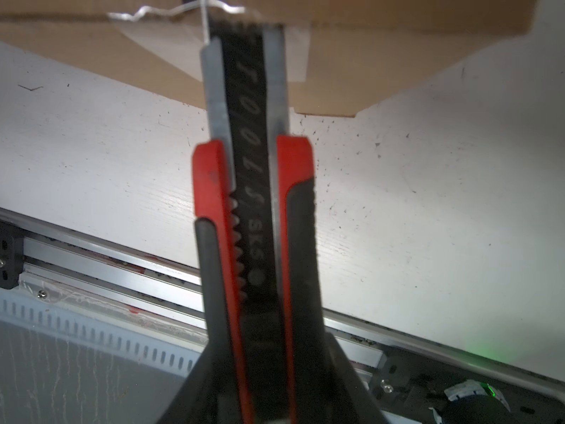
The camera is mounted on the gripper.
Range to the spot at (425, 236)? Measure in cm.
23.0
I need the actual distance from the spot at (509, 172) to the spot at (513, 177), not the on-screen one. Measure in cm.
0.6
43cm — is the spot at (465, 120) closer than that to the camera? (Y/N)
Y
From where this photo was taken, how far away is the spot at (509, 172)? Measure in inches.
8.4
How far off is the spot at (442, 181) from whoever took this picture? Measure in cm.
21.8
